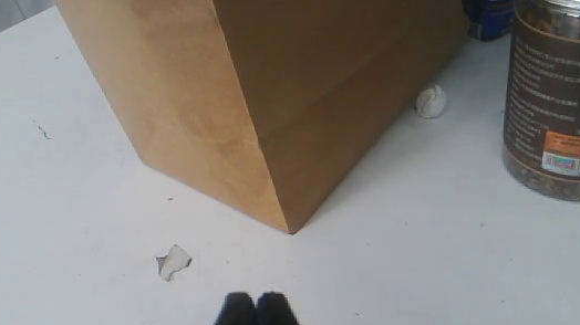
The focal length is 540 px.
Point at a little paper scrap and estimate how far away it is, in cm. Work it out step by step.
Pixel: (174, 261)
Edge pixels: (158, 272), (185, 251)
Size in pixels = sqrt((185 - 158)**2 + (272 - 251)**2) = 34 px
Real size ~ 2.0 cm
Distance from the camera = focal length * real size / size in pixels = 540 * 2.0 / 34 = 31.8 cm
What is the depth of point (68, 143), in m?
0.448
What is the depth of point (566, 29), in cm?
22.7
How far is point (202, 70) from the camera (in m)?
0.250
